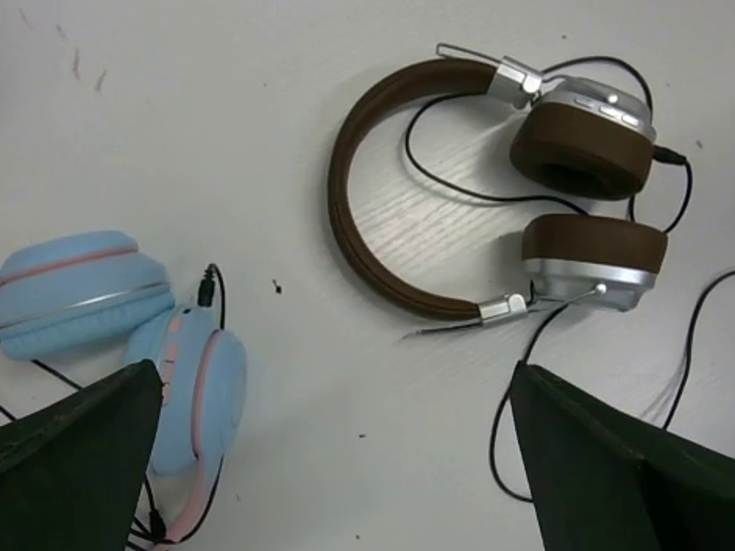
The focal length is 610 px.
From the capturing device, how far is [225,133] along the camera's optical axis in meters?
0.371

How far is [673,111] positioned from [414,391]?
0.803 ft

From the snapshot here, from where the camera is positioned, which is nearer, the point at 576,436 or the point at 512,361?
the point at 576,436

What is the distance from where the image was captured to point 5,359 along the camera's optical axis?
0.350m

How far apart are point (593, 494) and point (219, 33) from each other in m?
0.354

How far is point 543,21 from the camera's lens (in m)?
0.393

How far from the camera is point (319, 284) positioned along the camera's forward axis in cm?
37.2

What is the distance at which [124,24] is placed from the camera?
0.368 metres

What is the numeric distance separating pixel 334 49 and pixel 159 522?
0.301 m

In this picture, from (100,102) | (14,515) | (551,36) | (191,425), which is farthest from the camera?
(551,36)

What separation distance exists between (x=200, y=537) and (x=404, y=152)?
0.264m

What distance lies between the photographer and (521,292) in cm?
38.3

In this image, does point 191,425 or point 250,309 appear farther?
point 250,309

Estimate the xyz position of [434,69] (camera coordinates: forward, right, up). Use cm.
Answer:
(35.5, 3.8, 11.8)

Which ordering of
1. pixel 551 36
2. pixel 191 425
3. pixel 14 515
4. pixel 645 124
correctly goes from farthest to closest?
1. pixel 551 36
2. pixel 645 124
3. pixel 191 425
4. pixel 14 515

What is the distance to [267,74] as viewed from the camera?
37.5 cm

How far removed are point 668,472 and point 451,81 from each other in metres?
0.318

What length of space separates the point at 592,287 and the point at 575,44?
0.169m

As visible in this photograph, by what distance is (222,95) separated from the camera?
0.372 m

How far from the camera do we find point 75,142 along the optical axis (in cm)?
36.2

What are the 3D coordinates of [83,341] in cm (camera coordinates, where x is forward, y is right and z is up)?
(28.8, -13.5, -3.1)

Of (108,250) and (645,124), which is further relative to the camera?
(645,124)

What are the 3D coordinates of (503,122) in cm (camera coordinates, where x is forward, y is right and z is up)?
(38.7, 8.5, 9.5)
